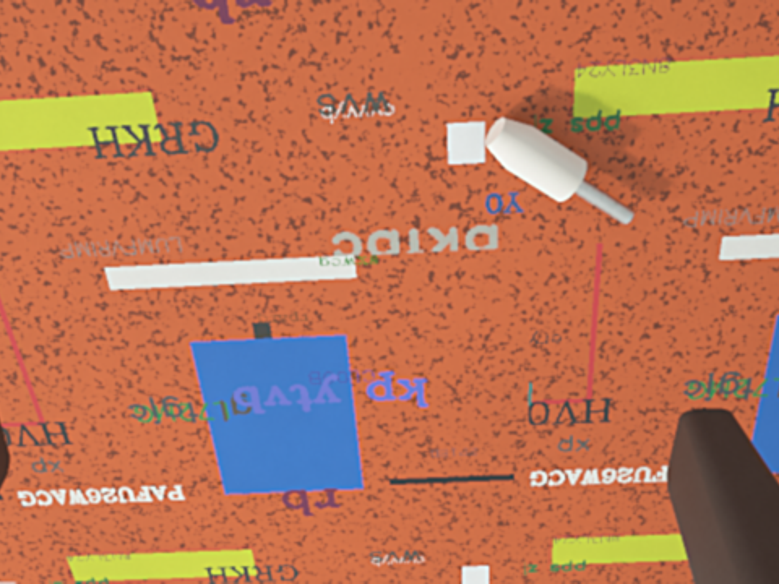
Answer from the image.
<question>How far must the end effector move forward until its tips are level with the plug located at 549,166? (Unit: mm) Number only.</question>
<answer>97</answer>
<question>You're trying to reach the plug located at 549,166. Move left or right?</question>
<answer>right</answer>
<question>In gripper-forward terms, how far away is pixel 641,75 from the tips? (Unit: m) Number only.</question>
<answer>0.108</answer>
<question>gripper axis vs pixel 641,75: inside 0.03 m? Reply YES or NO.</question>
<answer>NO</answer>
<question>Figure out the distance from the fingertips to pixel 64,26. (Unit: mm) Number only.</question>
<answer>126</answer>
